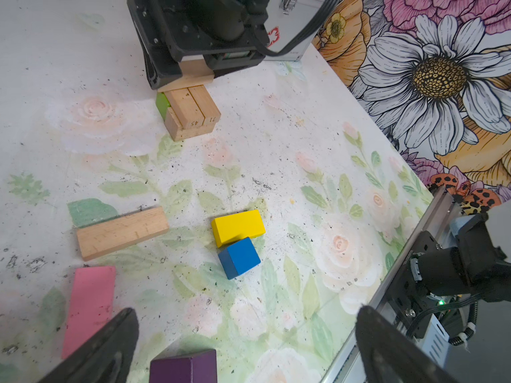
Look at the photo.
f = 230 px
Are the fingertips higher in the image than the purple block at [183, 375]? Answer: yes
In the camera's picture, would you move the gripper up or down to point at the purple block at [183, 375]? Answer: down
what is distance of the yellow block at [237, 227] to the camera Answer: 26.4 cm
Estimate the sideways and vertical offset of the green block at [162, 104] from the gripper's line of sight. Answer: 10.7 cm to the left, 5.3 cm up
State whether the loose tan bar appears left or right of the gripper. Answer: left
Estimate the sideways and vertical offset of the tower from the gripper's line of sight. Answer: 6.6 cm to the left, 4.8 cm up
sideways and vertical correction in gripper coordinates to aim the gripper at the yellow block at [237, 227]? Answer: 1.0 cm to the left, 6.5 cm down
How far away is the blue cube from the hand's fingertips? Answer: 14.1 cm
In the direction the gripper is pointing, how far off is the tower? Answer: 22.4 cm
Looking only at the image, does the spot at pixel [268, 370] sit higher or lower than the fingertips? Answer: lower
